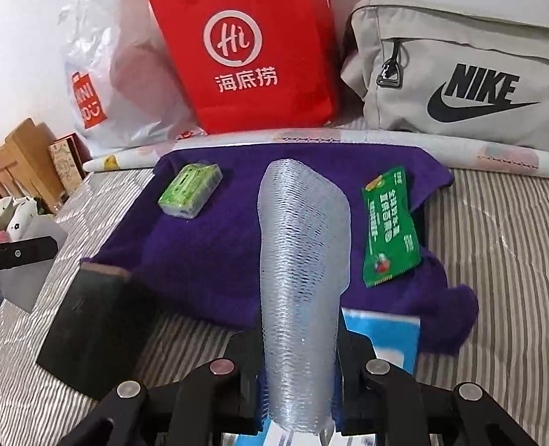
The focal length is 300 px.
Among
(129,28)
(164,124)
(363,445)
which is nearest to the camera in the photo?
(363,445)

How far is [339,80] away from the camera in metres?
0.402

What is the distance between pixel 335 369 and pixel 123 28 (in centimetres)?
50.5

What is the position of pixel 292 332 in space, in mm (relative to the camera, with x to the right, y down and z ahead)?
(5, 32, 84)

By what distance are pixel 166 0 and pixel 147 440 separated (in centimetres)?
47.0

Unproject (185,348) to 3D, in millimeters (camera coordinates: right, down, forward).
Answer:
(-83, 112, 251)

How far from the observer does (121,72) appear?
390mm

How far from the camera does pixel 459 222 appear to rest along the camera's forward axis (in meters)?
0.267

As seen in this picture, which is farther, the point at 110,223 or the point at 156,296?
the point at 110,223

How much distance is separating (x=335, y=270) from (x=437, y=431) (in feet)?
0.196

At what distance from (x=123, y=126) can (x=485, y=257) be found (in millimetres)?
536

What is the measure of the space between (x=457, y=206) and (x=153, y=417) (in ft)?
1.051

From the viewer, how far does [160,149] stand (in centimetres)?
44.7

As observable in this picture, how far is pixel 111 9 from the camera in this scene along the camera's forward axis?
333 millimetres

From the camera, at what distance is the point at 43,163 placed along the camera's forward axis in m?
0.799

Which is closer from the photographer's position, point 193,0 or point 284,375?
point 284,375

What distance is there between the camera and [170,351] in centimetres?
25.2

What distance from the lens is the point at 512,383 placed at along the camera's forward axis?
153 mm

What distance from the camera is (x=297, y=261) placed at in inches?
3.56

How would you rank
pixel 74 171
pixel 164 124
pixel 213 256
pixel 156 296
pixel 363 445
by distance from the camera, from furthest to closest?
pixel 74 171 → pixel 164 124 → pixel 213 256 → pixel 156 296 → pixel 363 445

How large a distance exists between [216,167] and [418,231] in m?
0.254

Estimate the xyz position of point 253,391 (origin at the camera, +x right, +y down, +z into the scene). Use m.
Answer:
(-0.006, 0.044, 0.070)

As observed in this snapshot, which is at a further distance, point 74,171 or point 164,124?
point 74,171
